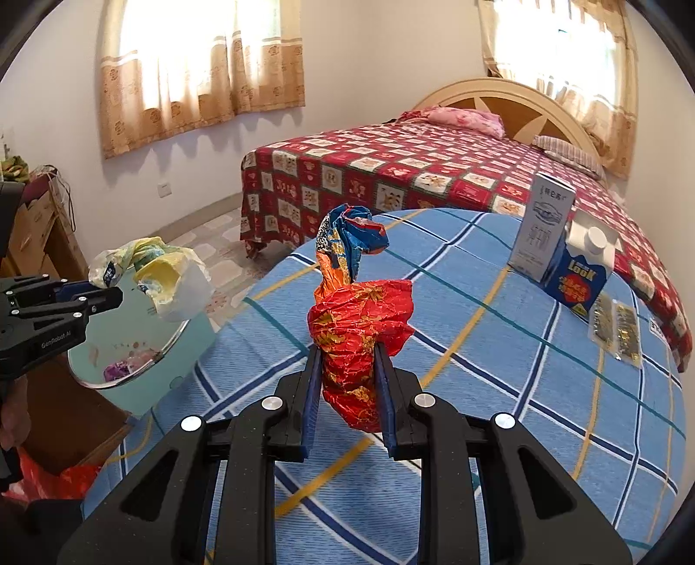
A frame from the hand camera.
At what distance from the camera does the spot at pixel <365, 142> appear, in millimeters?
About 922 millimeters.
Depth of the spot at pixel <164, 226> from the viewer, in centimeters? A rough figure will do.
About 148 centimeters.
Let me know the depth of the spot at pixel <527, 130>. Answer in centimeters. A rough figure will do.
About 159 centimeters.
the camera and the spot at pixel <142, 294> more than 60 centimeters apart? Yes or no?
No.
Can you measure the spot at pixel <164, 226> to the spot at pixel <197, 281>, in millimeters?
About 1788 millimeters.
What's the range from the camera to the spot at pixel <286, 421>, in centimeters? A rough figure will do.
About 7 centimeters.
